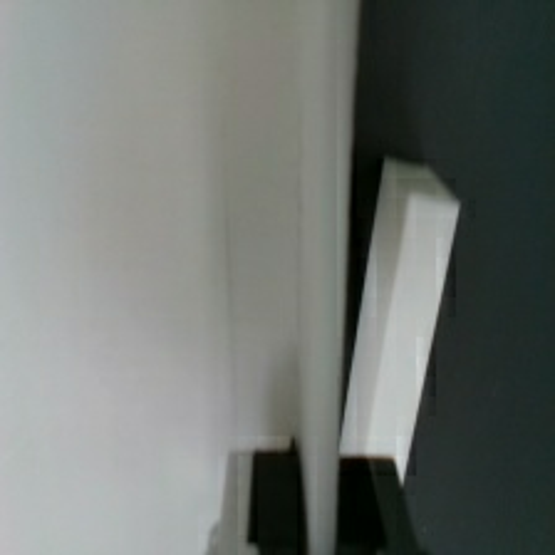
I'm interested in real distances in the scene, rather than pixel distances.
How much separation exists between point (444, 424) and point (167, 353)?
155 mm

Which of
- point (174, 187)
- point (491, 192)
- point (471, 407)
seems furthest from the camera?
point (471, 407)

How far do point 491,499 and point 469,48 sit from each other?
0.152 meters

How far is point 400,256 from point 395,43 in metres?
0.051

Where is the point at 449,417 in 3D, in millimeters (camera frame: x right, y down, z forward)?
(92, 45, 215)

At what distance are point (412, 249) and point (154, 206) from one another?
10.0cm

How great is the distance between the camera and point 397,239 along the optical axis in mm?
162

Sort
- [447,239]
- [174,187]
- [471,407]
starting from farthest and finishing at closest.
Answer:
[471,407] → [447,239] → [174,187]

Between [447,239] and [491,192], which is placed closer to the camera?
[447,239]

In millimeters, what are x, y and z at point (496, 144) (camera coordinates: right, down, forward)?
(99, -33, 180)

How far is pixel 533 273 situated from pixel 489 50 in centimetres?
7.2

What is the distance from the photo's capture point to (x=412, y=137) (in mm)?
175

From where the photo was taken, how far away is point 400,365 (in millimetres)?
169

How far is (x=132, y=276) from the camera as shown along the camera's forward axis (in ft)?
0.446

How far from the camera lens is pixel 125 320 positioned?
0.138 m

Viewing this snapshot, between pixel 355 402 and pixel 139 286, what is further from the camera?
pixel 355 402

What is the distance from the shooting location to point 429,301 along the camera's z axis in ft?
0.536

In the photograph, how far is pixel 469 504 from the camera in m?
0.233

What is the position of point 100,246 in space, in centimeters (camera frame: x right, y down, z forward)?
(-6.2, -0.5, 13.4)

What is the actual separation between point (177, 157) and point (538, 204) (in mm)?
169

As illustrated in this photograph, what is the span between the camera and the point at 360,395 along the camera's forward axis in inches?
7.00

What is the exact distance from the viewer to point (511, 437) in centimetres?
22.3

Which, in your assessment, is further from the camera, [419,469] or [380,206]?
[419,469]
